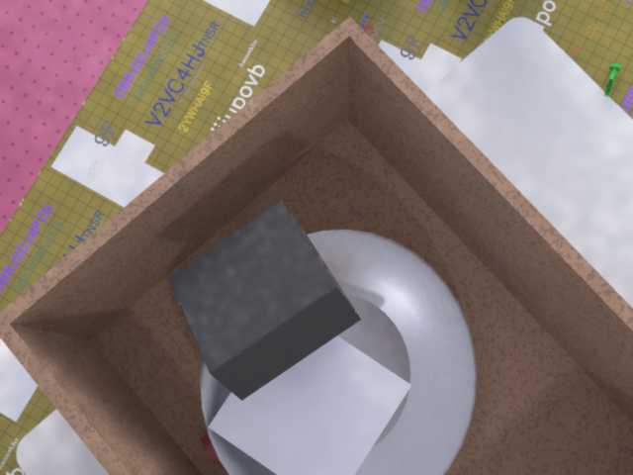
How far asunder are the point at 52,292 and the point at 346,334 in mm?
219

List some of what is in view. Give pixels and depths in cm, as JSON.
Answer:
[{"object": "box", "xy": [261, 302], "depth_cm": 49.4}]

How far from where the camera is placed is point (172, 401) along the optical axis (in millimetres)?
654

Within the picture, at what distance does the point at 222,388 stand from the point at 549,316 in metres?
0.251

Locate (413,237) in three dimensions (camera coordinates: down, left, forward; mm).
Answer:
(0, -80, 672)

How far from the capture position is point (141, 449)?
1.786ft

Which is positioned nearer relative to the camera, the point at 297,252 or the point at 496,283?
the point at 297,252

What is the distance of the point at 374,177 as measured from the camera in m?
0.683

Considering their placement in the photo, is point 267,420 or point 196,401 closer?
point 267,420

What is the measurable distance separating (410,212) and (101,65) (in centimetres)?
98.4

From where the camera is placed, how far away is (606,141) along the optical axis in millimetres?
685

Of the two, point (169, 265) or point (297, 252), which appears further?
point (169, 265)

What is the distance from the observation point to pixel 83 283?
540 millimetres

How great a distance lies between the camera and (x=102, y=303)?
23.84 inches

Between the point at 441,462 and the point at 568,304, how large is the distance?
15.7 cm

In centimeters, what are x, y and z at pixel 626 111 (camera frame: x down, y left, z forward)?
(-10.7, -26.3, 68.9)

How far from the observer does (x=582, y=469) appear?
63.4cm

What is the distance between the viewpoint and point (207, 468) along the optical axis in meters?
0.644
